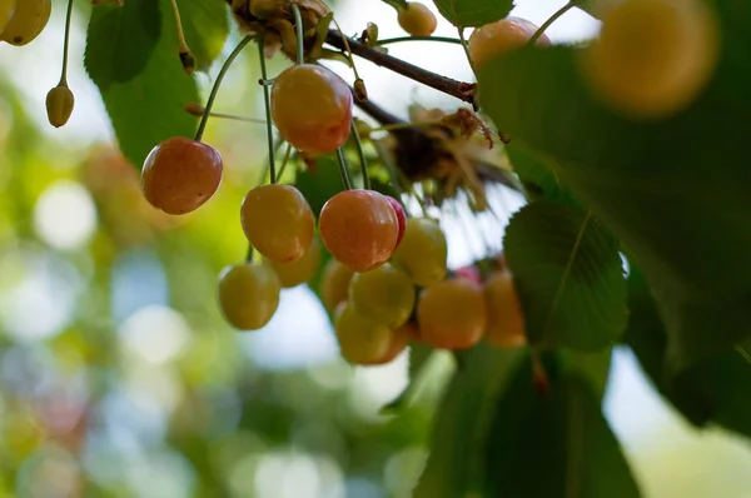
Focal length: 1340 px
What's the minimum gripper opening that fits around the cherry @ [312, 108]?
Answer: 20 millimeters
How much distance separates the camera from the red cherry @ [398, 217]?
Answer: 324 millimeters
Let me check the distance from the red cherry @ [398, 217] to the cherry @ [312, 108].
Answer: 51 millimeters
